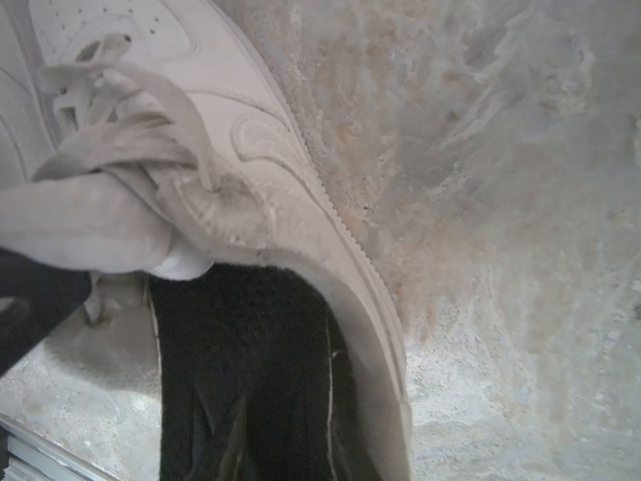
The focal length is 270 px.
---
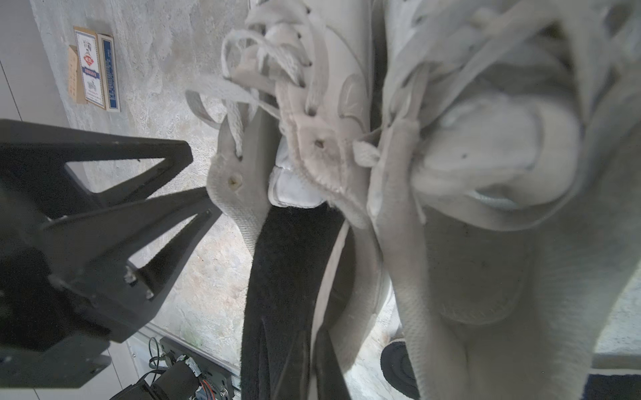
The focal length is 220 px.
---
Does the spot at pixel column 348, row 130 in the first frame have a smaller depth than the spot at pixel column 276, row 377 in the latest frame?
No.
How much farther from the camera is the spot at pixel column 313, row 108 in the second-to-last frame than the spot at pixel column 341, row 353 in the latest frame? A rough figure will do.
3 inches.
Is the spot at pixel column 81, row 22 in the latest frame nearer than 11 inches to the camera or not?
No.
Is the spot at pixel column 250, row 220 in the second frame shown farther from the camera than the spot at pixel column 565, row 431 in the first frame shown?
No.
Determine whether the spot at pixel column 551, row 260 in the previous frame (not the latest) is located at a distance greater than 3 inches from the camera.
Yes.
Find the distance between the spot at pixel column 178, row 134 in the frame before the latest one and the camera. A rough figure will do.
3 inches.
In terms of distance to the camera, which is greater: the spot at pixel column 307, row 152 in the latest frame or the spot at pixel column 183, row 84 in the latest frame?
The spot at pixel column 183, row 84 in the latest frame.
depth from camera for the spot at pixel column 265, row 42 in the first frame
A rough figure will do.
6 inches.
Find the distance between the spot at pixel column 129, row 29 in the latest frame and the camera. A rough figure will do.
12 inches.
